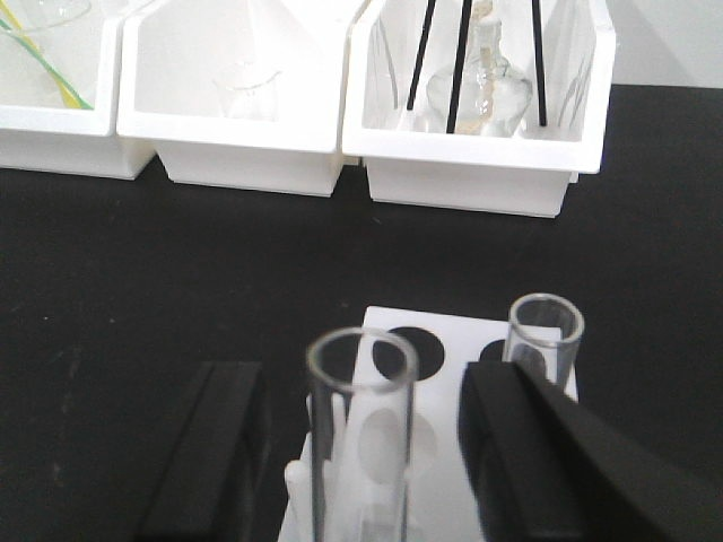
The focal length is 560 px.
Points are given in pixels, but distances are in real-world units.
[request] Give an estimate of the distance between pixel 292,439 and pixel 141,143. Roughly is fine.
[reply] 279mm
[request] For the log: distance between pixel 410,98 and pixel 600,393? Roughly is fine.
[reply] 289mm
[request] Give the depth of pixel 192,159 relative to the camera. Roughly is fine.
[reply] 407mm
[request] Is the gap between the camera and pixel 626,218 smaller than 200mm? (Y/N)
[reply] N
[request] So how far away from us is pixel 292,439 in this picture? Roughly is fine.
[reply] 266mm
[request] What's the camera's distance to pixel 141,143? Roughly is fine.
[reply] 437mm
[request] Which is nearer to us in this shot, pixel 600,393 or pixel 410,98?
[reply] Pixel 600,393
